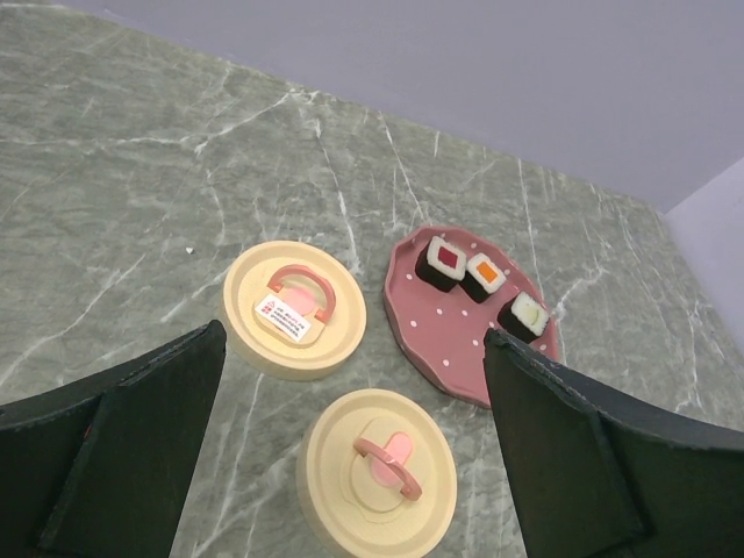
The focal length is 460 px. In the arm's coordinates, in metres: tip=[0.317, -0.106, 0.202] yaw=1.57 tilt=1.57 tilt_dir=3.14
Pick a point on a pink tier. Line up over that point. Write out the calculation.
Pink tier: at (440, 326)
Going straight down, the gripper lands at: (227, 480)
Error right in the picture ≈ 0.159 m
Error up in the picture ≈ 0.153 m
Picture right, in the arm's axes = (cos(yaw), sin(yaw)) = (cos(1.57), sin(1.57)) = (0.001, 1.000)
Picture up, in the arm's axes = (-sin(yaw), cos(yaw)) = (-1.000, 0.001)
Move = error right * picture right + error up * picture up = 0.159 * (0.001, 1.000) + 0.153 * (-1.000, 0.001) = (-0.153, 0.159) m
Goal = tip + move = (0.317, -0.106) + (-0.153, 0.159) = (0.164, 0.053) m
Length of the move = sqrt((-0.153)^2 + 0.159^2) = 0.221 m
Lined up before the move (within 0.02 m)? 0.221 >= 0.02, so no
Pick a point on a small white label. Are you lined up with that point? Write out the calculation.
Small white label: at (272, 308)
Going straight down, the gripper lands at: (227, 480)
Error right in the picture ≈ 0.004 m
Error up in the picture ≈ 0.117 m
Picture right, in the arm's axes = (cos(yaw), sin(yaw)) = (cos(1.57), sin(1.57)) = (0.001, 1.000)
Picture up, in the arm's axes = (-sin(yaw), cos(yaw)) = (-1.000, 0.001)
Move = error right * picture right + error up * picture up = 0.004 * (0.001, 1.000) + 0.117 * (-1.000, 0.001) = (-0.117, 0.004) m
Goal = tip + move = (0.317, -0.106) + (-0.117, 0.004) = (0.200, -0.102) m
Length of the move = sqrt((-0.117)^2 + 0.004^2) = 0.117 m
Lined up (within 0.02 m)? 0.117 >= 0.02, so no
